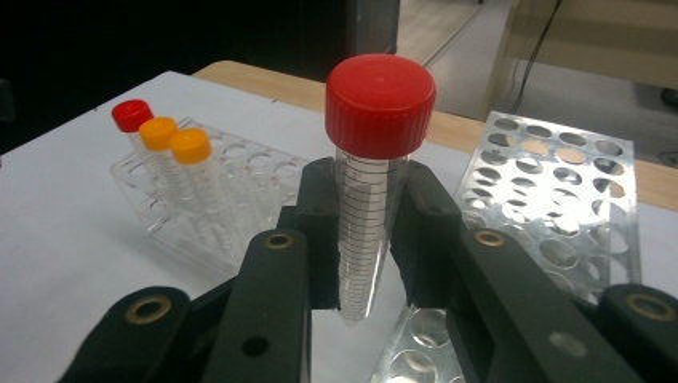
I need the depth offset of pixel (58, 358) relative to pixel (430, 221), please. Measure in centimetres. Tell me briefly.
=> About 14.8 cm further away.
pixel (416, 343) or the red-capped tube at (131, 120) nearer to camera
Tell me briefly.
=> Should be pixel (416, 343).
I'm wondering how far the metal perforated rack at (560, 184) is from pixel (544, 93). Measure in centimetres. Tell me briefly.
=> Close to 188.7 cm.
What is the depth value of the metal perforated rack at (560, 184) in centimetres? Tell me briefly.
=> Roughly 22.2 cm.
in the picture how much farther away pixel (544, 93) is than pixel (69, 227)
Measure in centimetres. Tell me briefly.
=> 148.0 cm.
what's the real distance the red-capped tube at (131, 120) to pixel (430, 221)
Measure in centimetres. Answer in a sentence.
=> My estimate is 19.2 cm.
What's the camera's distance to pixel (421, 321) in centimetres? Tell me briefly.
=> 16.0 cm.
